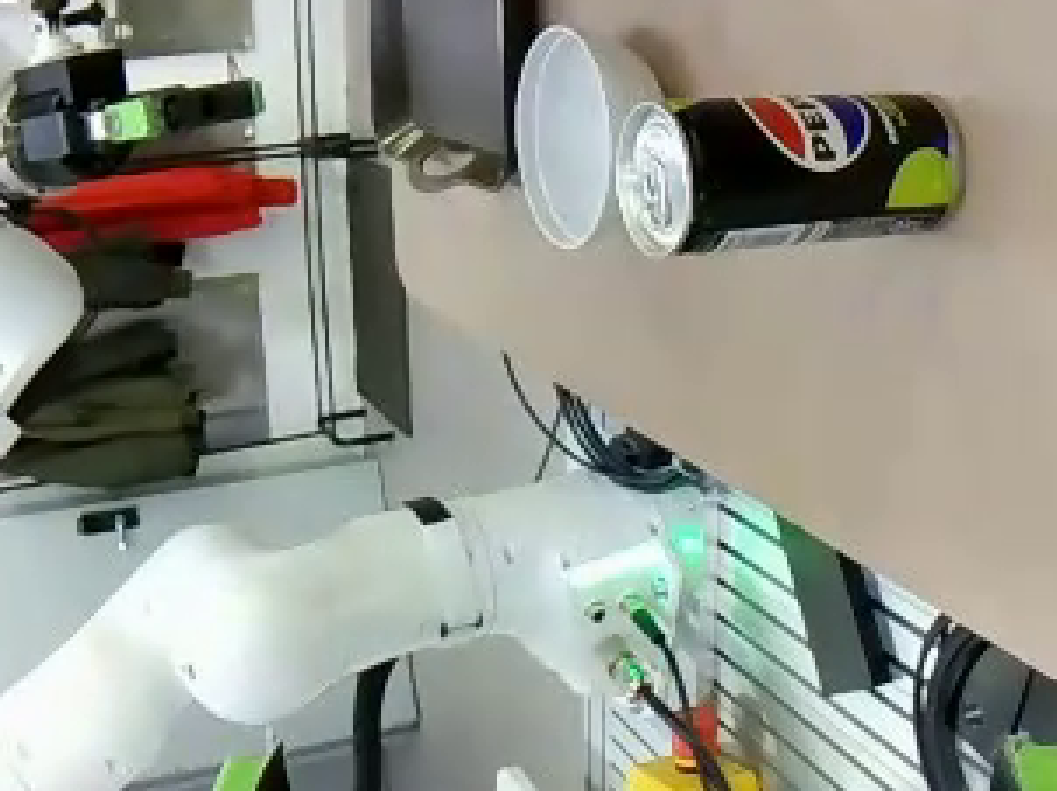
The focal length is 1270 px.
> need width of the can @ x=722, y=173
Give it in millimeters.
49 millimeters.
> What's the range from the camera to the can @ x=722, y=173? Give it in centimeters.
39.6 centimeters.
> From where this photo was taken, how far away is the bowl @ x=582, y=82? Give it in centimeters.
61.3 centimeters.
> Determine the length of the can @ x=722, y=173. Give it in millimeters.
122 millimeters.
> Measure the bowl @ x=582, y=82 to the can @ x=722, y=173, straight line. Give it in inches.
9.5 inches.
